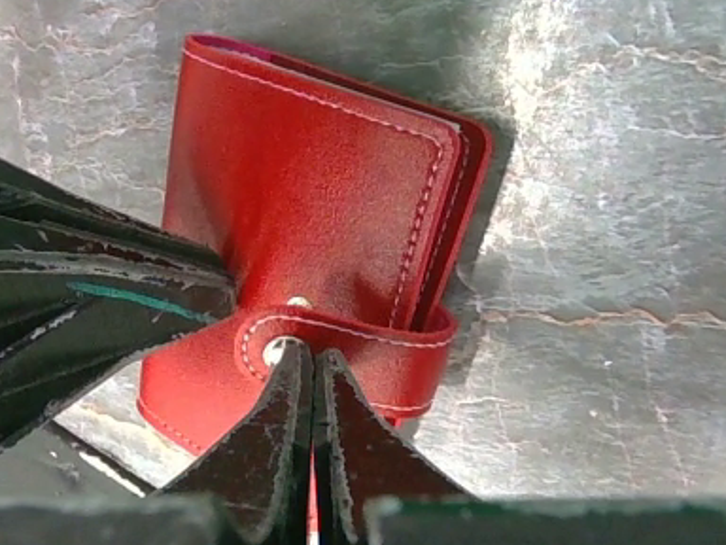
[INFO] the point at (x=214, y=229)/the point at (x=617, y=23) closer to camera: The point at (x=617, y=23).
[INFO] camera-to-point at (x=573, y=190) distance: 15.0 cm.
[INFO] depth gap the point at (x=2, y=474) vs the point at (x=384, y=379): 12.4 cm.
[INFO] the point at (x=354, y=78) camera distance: 16.7 cm.
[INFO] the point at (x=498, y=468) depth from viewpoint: 17.3 cm.
